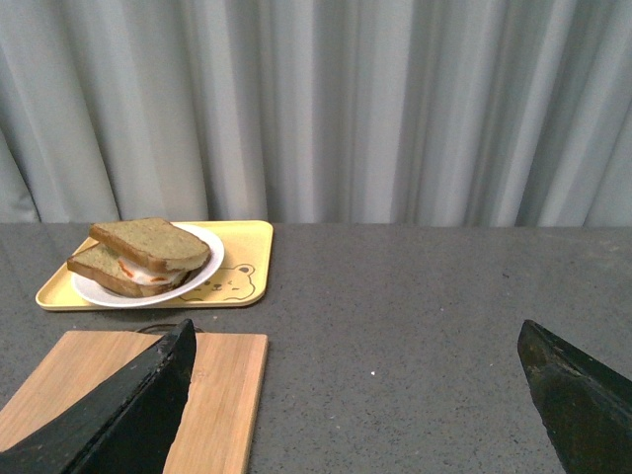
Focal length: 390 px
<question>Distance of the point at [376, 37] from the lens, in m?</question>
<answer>0.595 m</answer>
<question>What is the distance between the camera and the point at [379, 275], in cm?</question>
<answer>58.6 cm</answer>
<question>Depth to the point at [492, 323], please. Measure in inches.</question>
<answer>19.5 in</answer>
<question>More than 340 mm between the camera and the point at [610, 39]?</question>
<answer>yes</answer>
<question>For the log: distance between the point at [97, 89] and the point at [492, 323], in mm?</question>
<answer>684 mm</answer>
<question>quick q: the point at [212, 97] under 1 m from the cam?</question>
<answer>yes</answer>
